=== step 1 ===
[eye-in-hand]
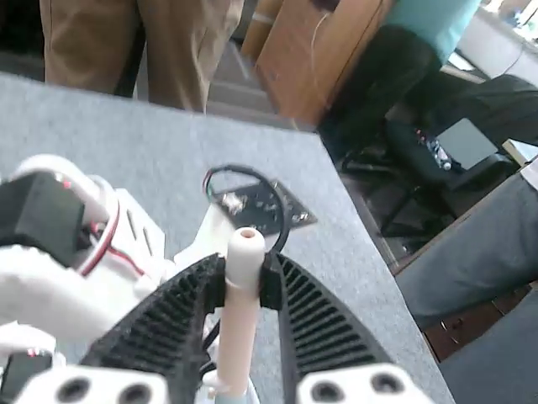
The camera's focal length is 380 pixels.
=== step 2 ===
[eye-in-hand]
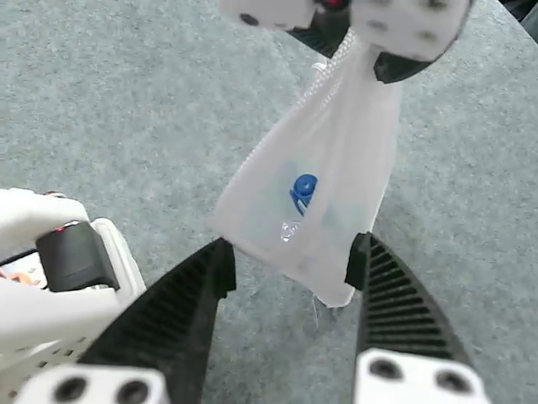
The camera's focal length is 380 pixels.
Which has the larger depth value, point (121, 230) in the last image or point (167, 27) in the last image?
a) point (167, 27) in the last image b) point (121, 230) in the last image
a
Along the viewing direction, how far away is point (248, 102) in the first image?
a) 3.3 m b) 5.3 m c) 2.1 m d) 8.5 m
c
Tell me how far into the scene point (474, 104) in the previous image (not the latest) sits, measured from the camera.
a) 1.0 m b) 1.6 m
b
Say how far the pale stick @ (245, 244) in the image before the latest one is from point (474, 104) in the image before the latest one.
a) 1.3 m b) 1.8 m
b
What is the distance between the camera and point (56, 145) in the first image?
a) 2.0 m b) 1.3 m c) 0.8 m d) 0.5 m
d
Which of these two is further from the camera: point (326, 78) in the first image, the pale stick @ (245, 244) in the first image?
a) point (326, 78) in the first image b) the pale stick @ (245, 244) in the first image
a
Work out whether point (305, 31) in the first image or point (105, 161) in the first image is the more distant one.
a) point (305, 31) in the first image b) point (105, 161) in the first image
a
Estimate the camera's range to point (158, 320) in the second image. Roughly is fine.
0.1 m
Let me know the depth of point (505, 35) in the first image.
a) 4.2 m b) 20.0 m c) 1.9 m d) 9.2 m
c
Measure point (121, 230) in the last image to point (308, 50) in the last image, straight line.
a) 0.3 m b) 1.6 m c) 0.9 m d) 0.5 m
a
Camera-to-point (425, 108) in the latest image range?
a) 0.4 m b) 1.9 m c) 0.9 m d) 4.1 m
a
